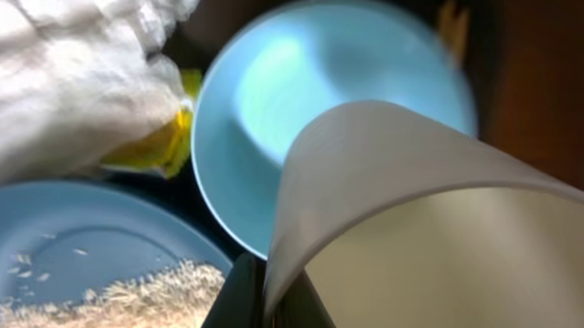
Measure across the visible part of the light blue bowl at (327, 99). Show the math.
True size ≈ 11.9 cm
Opposite edges: (196, 176), (436, 37)
Apparent size = sqrt((436 - 196)^2 + (176 - 37)^2) = 277 px
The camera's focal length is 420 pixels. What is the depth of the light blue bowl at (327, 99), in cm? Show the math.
Distance from the camera = focal length * true size / apparent size = 420 * 11.9 / 277 = 18.0 cm
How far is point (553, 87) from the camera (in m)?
0.223
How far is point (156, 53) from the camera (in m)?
0.202
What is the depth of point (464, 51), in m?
0.220
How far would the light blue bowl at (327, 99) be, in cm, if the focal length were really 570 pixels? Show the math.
Distance from the camera = focal length * true size / apparent size = 570 * 11.9 / 277 = 24.5 cm
